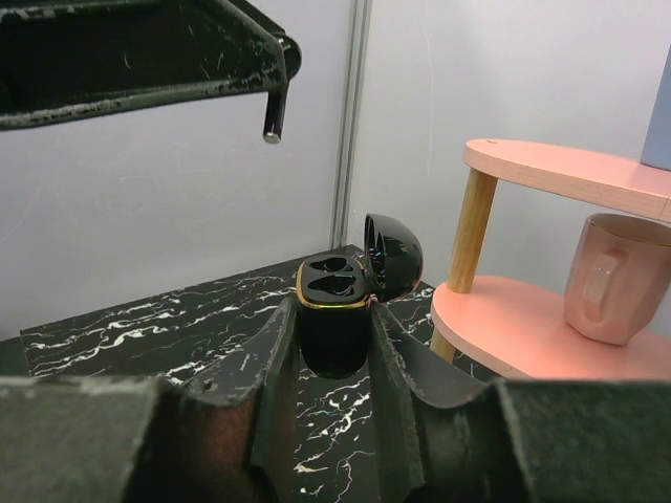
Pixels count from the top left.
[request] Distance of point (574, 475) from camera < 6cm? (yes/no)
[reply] Yes.
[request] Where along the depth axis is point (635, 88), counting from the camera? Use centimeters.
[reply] Point (635, 88) sits about 54.5cm away.
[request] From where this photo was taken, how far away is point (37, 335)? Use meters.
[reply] About 0.626m.
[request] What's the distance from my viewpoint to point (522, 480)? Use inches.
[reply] Its depth is about 1.2in.
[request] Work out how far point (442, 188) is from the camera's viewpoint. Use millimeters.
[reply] Point (442, 188) sits about 814mm away.
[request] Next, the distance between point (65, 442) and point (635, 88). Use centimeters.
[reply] It's about 70.5cm.
